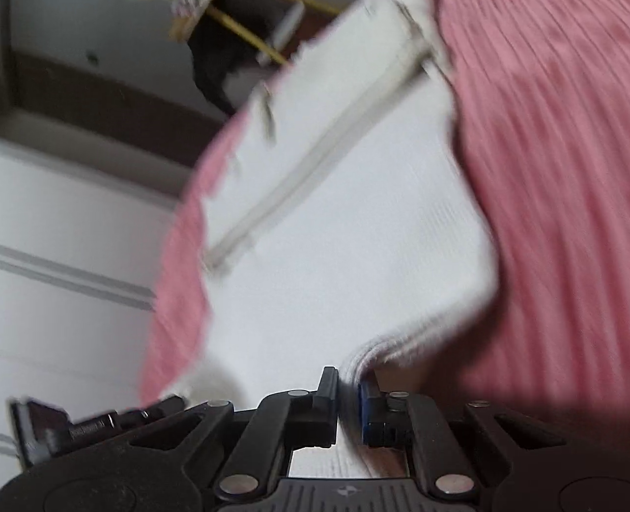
Pixel 191,99 sits 2.42 metres from the camera.
Between pixel 488,78 and pixel 75,379, the one more in the foreground is pixel 488,78.
The scene depth at pixel 497,153 is 0.17 metres.
From the viewpoint of this photo, pixel 243,175 is 0.49 metres away.
